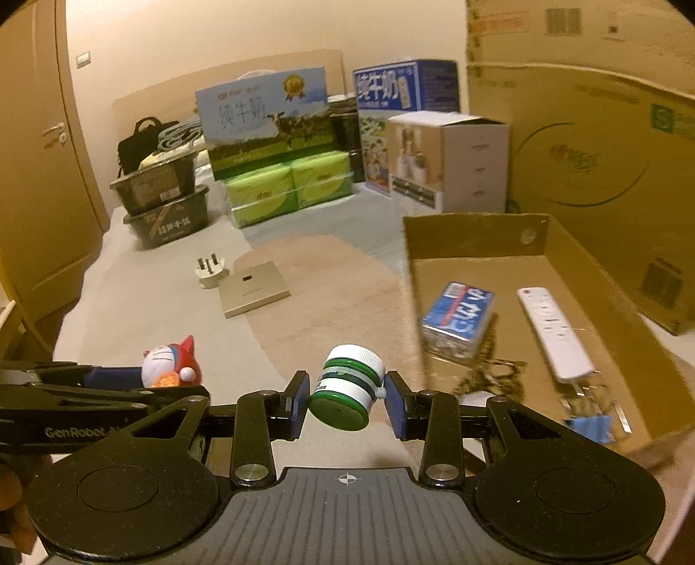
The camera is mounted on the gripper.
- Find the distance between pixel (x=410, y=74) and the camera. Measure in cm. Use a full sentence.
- Pixel (x=410, y=74) appears at a camera distance of 42.0 cm.
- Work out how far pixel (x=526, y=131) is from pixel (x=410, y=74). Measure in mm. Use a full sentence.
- The direct distance between pixel (x=526, y=131) and pixel (x=410, y=74) works out to 207 mm.
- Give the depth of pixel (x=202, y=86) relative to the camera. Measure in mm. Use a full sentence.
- Pixel (x=202, y=86) is at a depth of 1268 mm.
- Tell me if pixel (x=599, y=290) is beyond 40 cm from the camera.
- nope
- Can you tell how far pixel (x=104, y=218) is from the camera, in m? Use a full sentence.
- Pixel (x=104, y=218) sits 1.385 m from the camera.
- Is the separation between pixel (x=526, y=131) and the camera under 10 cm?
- nope
